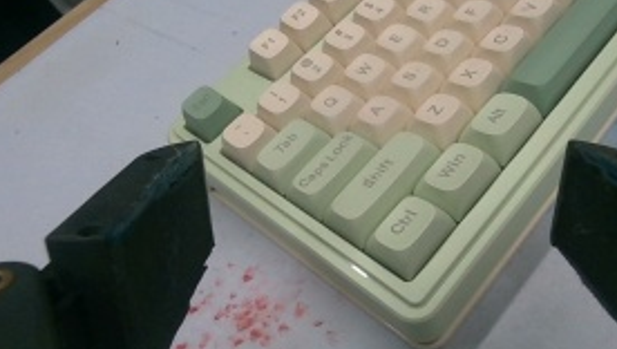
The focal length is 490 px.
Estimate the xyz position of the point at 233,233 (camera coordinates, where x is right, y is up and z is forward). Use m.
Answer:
(-0.030, -0.025, 0.202)

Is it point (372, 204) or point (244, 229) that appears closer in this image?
point (372, 204)

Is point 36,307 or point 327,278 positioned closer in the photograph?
point 36,307

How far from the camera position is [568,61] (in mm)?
153

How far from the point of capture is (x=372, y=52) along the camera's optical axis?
19.4 cm

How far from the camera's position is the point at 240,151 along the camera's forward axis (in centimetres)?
18.0

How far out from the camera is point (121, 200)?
0.276 ft

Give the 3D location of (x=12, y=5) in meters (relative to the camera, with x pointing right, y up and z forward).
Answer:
(-0.837, 0.477, 1.501)

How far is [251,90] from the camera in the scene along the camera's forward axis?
208 millimetres

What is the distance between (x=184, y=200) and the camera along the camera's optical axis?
0.096 metres

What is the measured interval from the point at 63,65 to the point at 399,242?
1.067 feet

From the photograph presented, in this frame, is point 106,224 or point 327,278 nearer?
point 106,224

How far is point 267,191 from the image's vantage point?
6.77 inches

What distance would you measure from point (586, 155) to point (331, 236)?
3.17 inches

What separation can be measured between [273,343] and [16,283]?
0.338 feet

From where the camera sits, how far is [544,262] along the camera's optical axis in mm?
142

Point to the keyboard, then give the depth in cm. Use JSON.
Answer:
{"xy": [410, 79], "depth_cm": 17.2}

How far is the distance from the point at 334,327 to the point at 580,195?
9.3 cm
